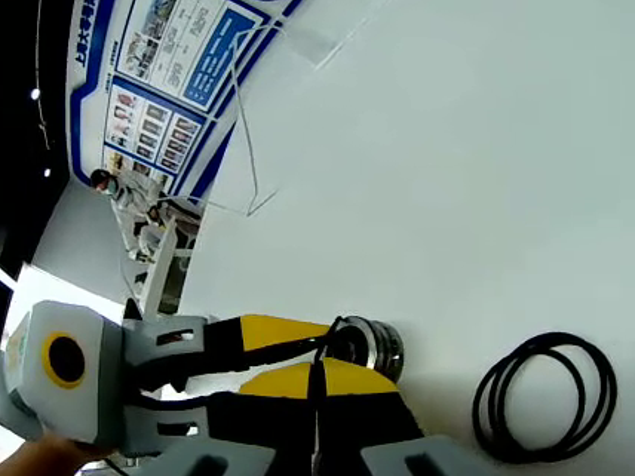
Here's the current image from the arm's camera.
From the lens, the small metal wheel located at (367,343) is about 13.6 cm away.
Measured from the camera, the spot at pixel (98,140) is 283.6 cm away.
In the comparison between the spot at pixel (463,282) and the spot at pixel (156,172), the closer to the camera is the spot at pixel (463,282).
The spot at pixel (177,107) has a depth from the camera of 253.7 cm.
The distance separating the small metal wheel located at (367,343) and the spot at pixel (463,282) is roughly 5.1 cm.
